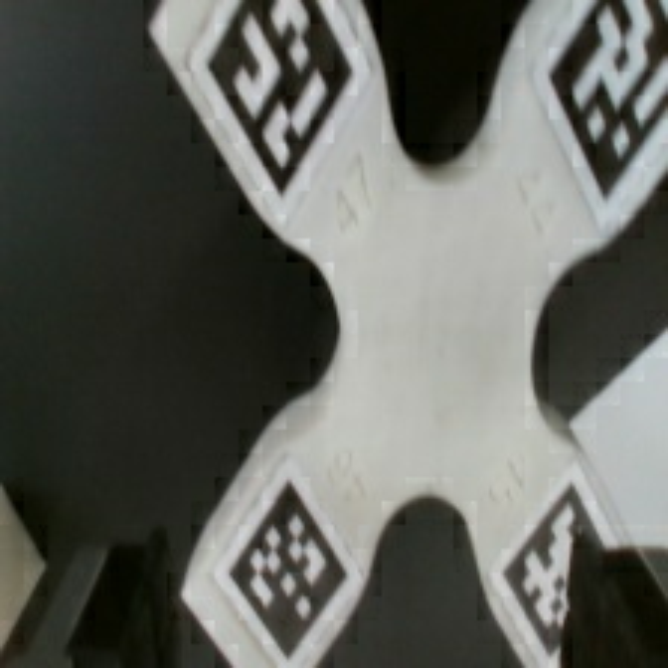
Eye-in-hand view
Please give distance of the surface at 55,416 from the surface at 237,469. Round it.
The segment joining the surface at 55,416 and the surface at 237,469 has a length of 0.06 m.

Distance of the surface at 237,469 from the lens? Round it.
The surface at 237,469 appears at a camera distance of 0.15 m.

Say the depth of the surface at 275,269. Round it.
The surface at 275,269 lies at roughly 0.14 m from the camera.

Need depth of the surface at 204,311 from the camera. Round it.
From the viewpoint of this photo, the surface at 204,311 is 0.14 m away.

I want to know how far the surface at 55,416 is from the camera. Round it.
Seen from the camera, the surface at 55,416 lies at a depth of 0.14 m.

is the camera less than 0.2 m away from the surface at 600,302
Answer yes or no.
Yes.

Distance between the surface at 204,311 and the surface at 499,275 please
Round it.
Between the surface at 204,311 and the surface at 499,275, the distance is 0.08 m.

